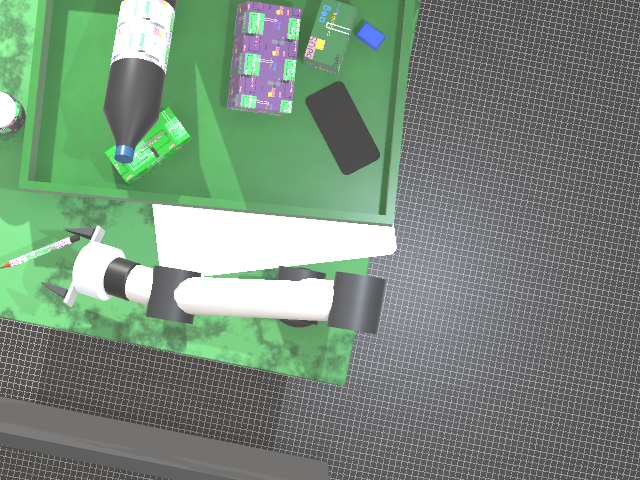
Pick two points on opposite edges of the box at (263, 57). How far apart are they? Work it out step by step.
Physical size ~ 10.1 cm
Edges: (232, 55), (295, 61)
Size in pixels = sqrt((295 - 232)**2 + (61 - 55)**2) = 63 px
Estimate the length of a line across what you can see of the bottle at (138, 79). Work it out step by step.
Physical size ~ 8.4 cm
Edges: (109, 75), (163, 84)
Size in pixels = sqrt((163 - 109)**2 + (84 - 75)**2) = 55 px
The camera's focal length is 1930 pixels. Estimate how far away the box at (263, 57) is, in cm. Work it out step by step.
Depth = focal length * physical size / size in pixels = 1930 * 10.1 / 63 = 309.4 cm
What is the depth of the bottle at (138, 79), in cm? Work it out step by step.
Depth = focal length * physical size / size in pixels = 1930 * 8.4 / 55 = 294.8 cm
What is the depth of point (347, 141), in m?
3.14
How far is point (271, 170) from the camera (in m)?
3.14
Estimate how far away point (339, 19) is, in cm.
307.9
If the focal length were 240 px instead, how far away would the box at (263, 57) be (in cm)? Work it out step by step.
Depth = focal length * physical size / size in pixels = 240 * 10.1 / 63 = 38.5 cm
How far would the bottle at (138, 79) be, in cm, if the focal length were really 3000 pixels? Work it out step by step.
Depth = focal length * physical size / size in pixels = 3000 * 8.4 / 55 = 458.2 cm
